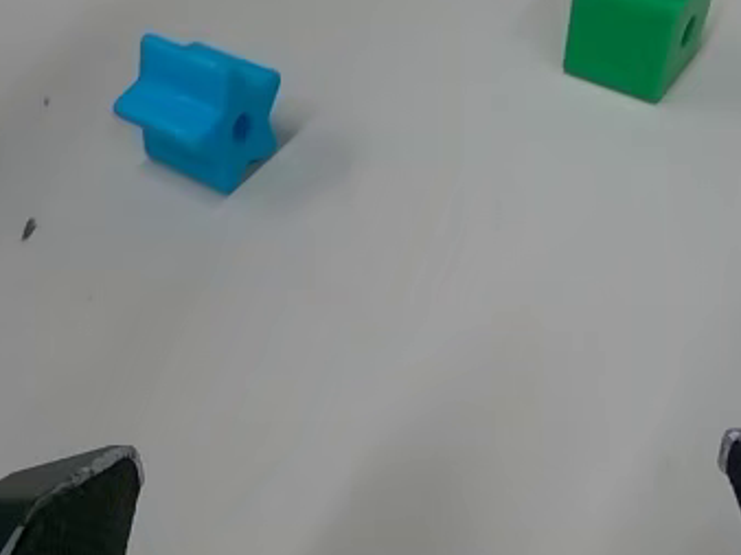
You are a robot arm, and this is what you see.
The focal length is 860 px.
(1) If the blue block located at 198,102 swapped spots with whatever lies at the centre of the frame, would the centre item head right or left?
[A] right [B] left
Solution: [B] left
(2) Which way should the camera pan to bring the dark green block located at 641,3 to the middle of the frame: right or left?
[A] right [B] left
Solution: [A] right
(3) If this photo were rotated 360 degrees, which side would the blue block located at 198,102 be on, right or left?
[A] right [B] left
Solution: [B] left
